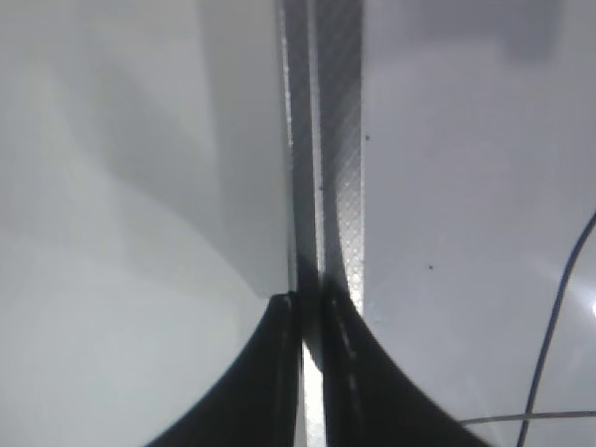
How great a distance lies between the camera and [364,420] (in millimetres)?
70

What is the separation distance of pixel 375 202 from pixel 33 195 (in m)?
0.091

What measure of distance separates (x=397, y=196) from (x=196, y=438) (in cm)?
8.6

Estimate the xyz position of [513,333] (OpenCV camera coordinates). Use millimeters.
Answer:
(69, 35, 158)

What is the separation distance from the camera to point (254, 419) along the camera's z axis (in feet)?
0.231

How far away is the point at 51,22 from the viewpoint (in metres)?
0.114

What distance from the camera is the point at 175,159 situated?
0.427 feet

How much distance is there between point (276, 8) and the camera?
0.115 m

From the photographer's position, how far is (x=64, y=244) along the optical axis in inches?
5.37

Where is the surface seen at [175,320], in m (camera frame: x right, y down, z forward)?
(-0.037, 0.029, 0.150)

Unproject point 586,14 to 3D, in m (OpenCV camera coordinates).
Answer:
(0.071, -0.051, 0.118)

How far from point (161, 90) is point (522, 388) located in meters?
0.150

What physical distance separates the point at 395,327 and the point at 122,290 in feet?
0.271

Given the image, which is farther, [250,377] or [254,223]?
[254,223]

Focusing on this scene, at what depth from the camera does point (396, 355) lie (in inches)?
6.18

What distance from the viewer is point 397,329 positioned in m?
0.153

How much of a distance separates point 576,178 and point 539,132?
0.062 ft

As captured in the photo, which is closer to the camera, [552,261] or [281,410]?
[281,410]

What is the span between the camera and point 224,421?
0.229 feet

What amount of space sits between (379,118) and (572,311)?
0.302 ft

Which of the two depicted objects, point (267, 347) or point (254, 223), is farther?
point (254, 223)
